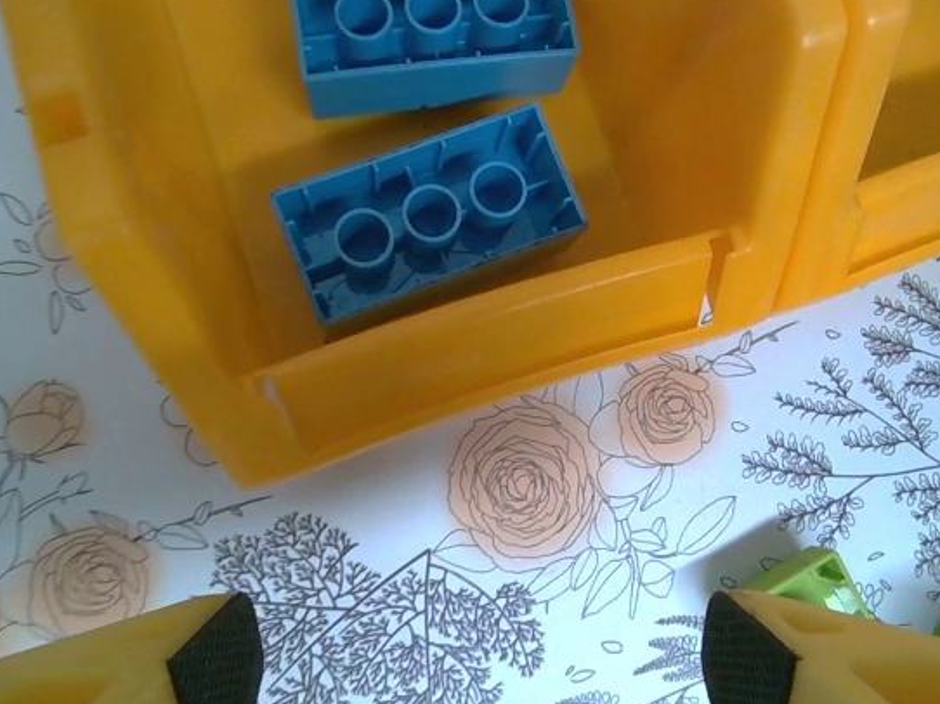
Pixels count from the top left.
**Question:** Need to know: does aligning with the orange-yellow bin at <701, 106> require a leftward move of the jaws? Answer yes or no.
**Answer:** no

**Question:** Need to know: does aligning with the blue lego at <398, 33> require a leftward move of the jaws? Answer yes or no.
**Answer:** yes

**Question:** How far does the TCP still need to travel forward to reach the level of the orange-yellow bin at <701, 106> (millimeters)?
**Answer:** Estimated 77 millimeters.

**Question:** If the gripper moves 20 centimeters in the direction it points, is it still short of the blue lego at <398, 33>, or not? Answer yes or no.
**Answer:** no

